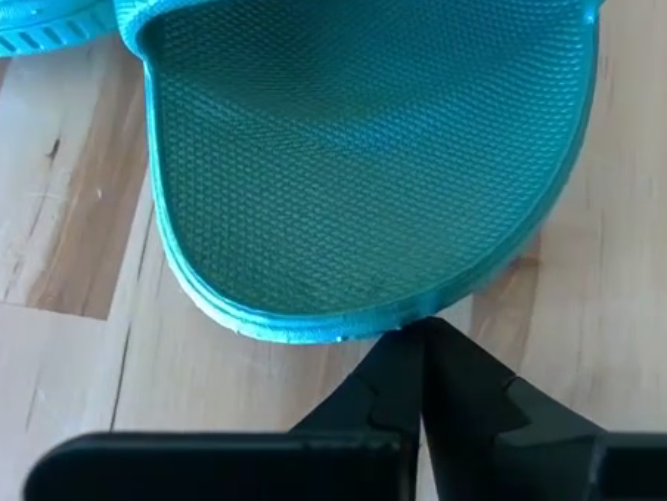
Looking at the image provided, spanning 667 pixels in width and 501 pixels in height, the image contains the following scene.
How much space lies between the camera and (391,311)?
0.10 m

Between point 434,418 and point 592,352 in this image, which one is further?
point 592,352

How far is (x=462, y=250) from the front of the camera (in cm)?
10.3

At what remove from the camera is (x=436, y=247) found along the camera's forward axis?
104 millimetres

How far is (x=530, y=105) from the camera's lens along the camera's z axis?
0.11 m

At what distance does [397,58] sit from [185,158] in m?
0.06

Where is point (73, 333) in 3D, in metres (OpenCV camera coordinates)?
(-0.064, 0.020, 0.124)

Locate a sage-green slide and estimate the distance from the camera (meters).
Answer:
(366,161), 0.112 meters

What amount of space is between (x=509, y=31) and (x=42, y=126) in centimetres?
12.6

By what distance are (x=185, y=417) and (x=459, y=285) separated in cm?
7.2

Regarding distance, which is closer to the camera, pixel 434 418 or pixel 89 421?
pixel 434 418

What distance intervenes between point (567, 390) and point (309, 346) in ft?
0.21

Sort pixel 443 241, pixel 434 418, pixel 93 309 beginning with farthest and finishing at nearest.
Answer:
pixel 93 309
pixel 443 241
pixel 434 418

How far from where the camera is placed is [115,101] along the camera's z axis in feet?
0.44

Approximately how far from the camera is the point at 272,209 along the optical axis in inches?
4.34

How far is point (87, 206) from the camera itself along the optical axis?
13.0 centimetres

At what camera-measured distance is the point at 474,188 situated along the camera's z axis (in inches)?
4.25

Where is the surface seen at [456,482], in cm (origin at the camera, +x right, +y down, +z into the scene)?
(1.9, 3.6, 7.2)
